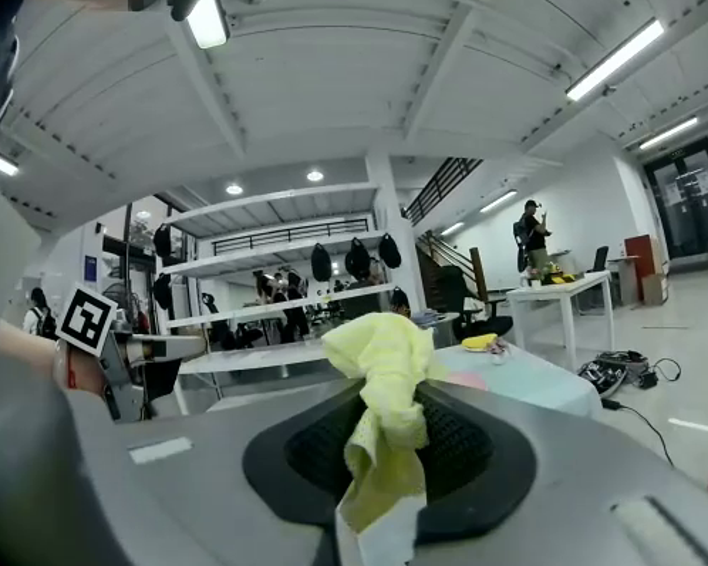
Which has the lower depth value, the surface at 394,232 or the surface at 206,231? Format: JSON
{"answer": "surface at 394,232"}

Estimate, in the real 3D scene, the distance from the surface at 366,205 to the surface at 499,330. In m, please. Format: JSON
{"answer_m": 1.77}

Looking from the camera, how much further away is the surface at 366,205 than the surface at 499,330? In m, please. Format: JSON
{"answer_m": 0.42}

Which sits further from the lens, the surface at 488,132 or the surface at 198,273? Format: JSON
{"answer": "surface at 488,132"}

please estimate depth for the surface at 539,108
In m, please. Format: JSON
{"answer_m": 1.60}

